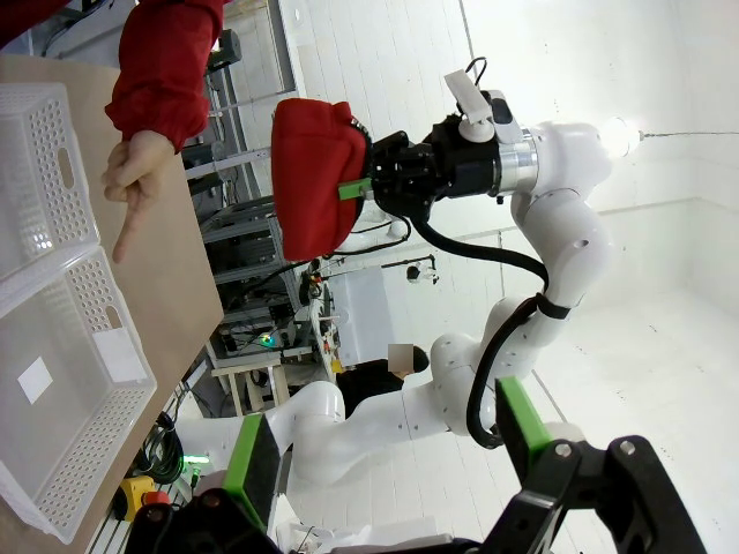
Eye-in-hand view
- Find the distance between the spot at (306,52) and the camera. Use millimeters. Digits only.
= 3571
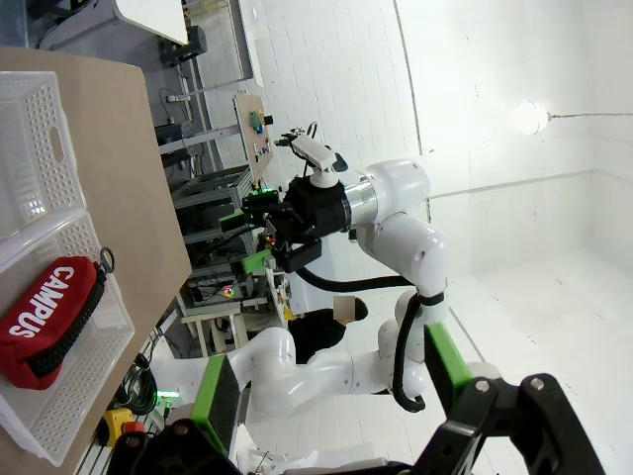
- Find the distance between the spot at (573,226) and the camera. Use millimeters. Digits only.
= 4255
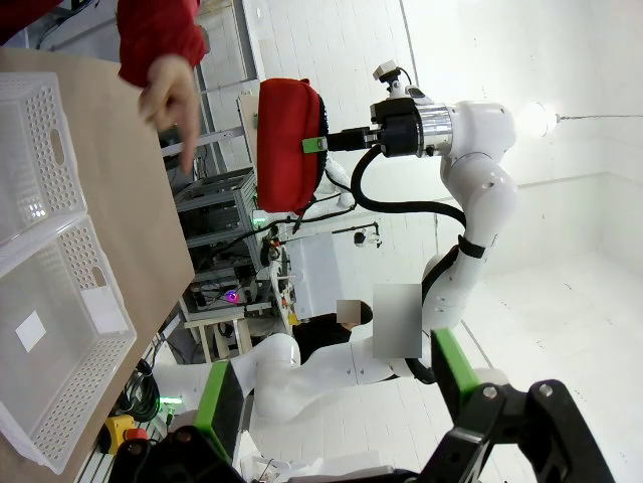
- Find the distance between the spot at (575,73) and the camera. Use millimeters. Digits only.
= 3465
